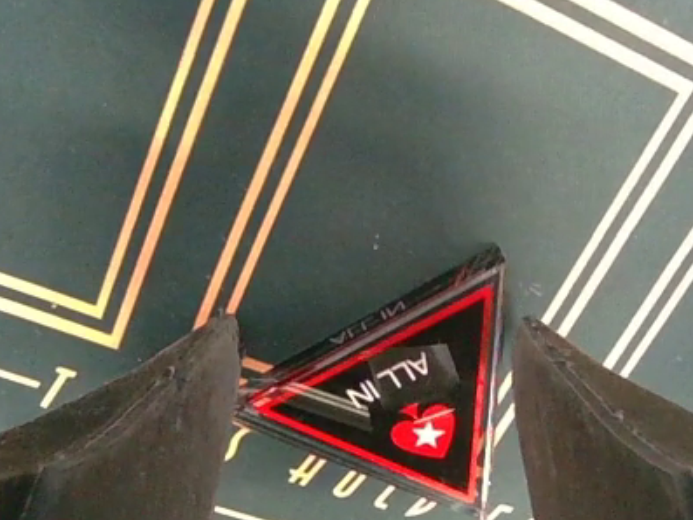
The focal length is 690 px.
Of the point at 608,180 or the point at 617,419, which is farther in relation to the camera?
the point at 608,180

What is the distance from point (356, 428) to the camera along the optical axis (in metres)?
0.156

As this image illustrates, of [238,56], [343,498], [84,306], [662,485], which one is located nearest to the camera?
[662,485]

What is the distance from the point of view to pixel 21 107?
131 millimetres

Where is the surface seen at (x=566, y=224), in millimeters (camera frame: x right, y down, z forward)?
(47, -8, 144)

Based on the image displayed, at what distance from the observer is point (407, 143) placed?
136 mm

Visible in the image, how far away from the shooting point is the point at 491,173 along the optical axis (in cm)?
13.9

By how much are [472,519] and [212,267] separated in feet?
0.316

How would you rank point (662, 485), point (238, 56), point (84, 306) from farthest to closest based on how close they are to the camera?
1. point (84, 306)
2. point (238, 56)
3. point (662, 485)

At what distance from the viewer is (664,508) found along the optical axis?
69mm

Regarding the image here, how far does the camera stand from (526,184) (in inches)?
5.52

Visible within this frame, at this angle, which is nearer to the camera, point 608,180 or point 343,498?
point 608,180

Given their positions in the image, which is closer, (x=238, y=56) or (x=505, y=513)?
(x=238, y=56)

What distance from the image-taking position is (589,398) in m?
0.097

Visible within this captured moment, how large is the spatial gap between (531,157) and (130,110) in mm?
80

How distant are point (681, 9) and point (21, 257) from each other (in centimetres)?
14.0

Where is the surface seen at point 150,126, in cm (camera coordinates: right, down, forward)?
(-3.8, -2.6, 13.3)

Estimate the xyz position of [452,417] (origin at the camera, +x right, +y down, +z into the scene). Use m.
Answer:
(0.024, 0.036, 0.156)

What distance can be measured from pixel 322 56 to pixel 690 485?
3.76 inches

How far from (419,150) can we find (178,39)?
0.050m

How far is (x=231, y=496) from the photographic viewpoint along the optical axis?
173 mm

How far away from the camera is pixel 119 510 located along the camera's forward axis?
0.282 feet

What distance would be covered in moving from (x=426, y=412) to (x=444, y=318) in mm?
24
